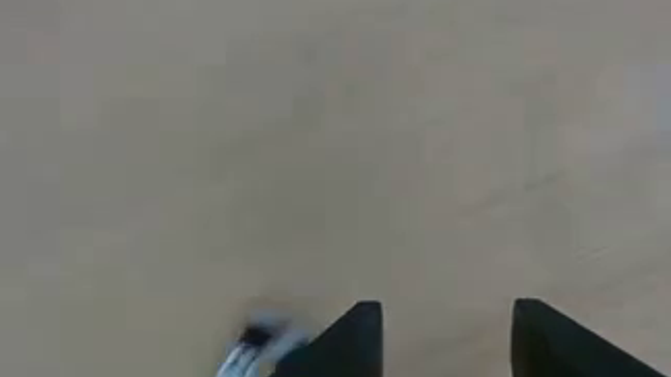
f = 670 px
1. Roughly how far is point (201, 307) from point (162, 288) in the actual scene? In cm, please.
0.8 centimeters
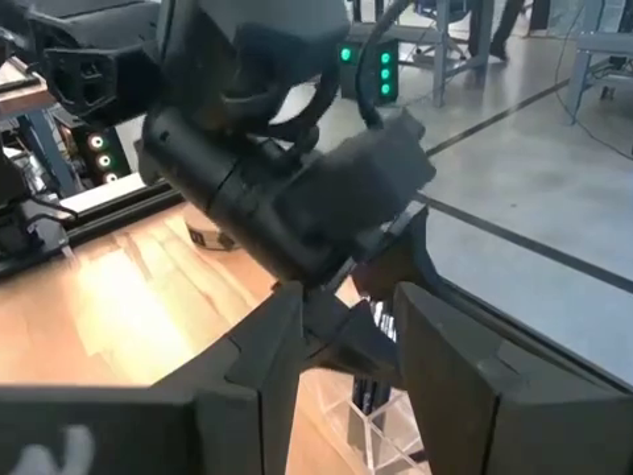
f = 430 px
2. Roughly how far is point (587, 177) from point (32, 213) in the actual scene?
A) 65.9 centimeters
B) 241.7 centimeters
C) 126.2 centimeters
B
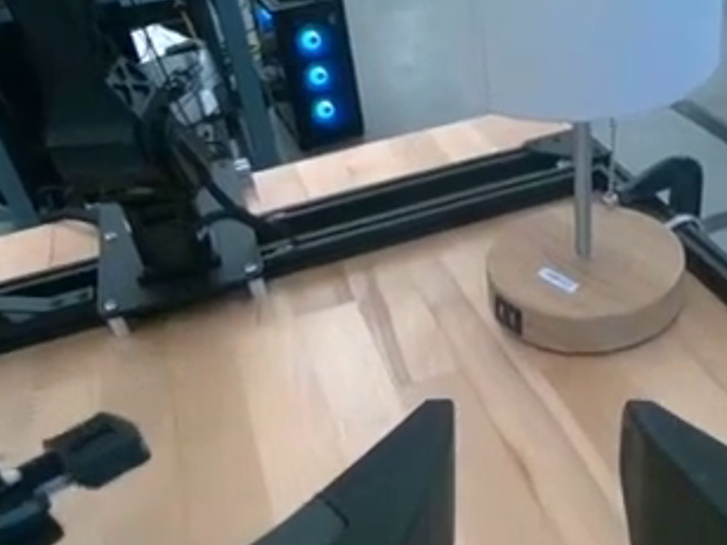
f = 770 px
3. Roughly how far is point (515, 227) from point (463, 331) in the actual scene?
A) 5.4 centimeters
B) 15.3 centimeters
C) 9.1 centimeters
C
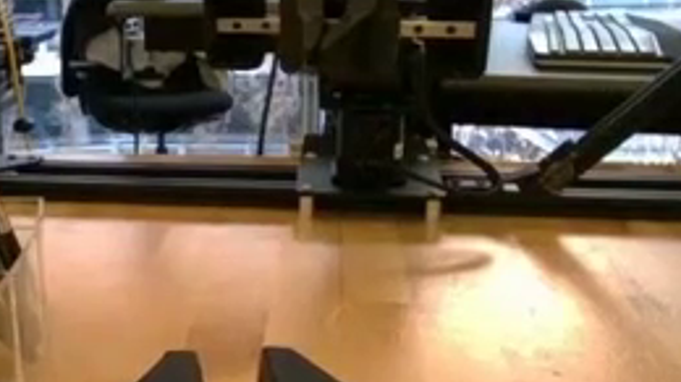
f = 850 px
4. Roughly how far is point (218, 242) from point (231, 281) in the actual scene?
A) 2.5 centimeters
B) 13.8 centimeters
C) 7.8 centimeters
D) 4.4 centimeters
C
